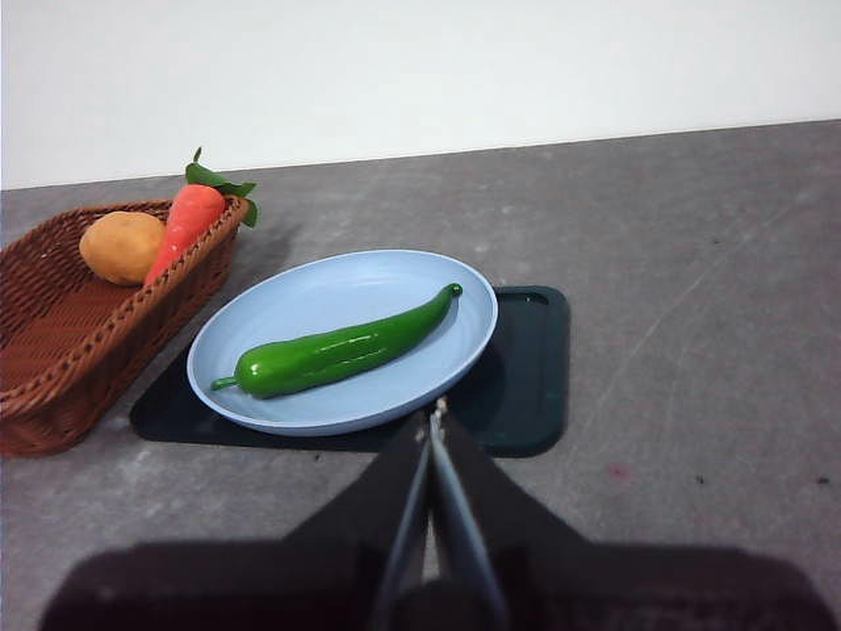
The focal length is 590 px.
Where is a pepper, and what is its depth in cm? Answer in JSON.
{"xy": [287, 367], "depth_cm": 34.9}
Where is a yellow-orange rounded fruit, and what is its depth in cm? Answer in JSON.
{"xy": [118, 246], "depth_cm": 48.2}
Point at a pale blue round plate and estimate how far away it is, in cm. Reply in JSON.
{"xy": [355, 288], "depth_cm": 45.7}
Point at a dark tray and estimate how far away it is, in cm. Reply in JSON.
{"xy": [509, 401], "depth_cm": 33.7}
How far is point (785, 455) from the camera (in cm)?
28.4
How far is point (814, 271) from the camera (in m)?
0.411
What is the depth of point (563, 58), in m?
0.672
